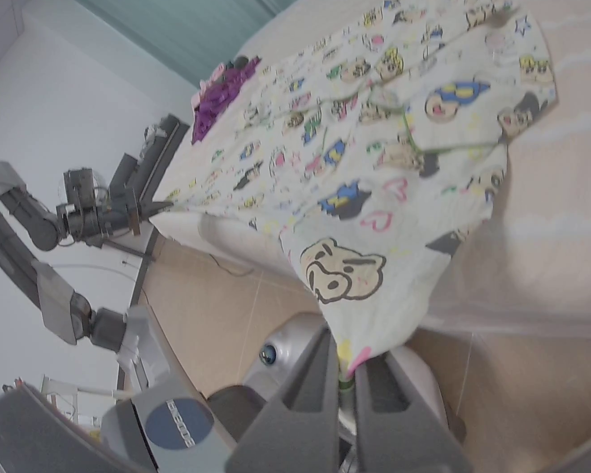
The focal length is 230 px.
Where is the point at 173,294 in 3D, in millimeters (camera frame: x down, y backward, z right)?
(452, -1727, -940)

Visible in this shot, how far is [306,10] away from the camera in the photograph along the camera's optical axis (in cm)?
68.6

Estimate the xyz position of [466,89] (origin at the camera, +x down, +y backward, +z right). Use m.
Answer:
(-0.121, -0.134, 0.139)

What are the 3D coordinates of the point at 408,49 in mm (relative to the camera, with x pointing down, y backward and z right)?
(-229, -205, 132)

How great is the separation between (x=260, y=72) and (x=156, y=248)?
101.90 inches

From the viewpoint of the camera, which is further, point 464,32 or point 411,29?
point 411,29

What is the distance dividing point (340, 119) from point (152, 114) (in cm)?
292.3

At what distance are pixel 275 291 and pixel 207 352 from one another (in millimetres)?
582

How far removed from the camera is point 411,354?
32.2 centimetres

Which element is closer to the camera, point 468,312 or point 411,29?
point 468,312

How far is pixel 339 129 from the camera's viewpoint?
0.256 meters

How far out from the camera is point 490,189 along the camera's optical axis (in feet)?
0.361

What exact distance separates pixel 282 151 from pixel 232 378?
99.4 cm

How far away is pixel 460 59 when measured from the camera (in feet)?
0.503

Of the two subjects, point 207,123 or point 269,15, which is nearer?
point 207,123

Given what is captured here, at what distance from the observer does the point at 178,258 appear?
190.2cm

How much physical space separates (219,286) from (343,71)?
1184 millimetres

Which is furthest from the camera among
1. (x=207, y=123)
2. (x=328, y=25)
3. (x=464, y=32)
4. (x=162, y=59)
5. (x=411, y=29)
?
(x=162, y=59)

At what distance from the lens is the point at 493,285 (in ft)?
0.413

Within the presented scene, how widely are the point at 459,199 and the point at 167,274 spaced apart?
227.6 centimetres

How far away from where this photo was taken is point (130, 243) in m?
2.446

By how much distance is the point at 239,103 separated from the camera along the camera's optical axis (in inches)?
26.02

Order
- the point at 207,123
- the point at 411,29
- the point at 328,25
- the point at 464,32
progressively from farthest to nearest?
the point at 207,123, the point at 328,25, the point at 411,29, the point at 464,32
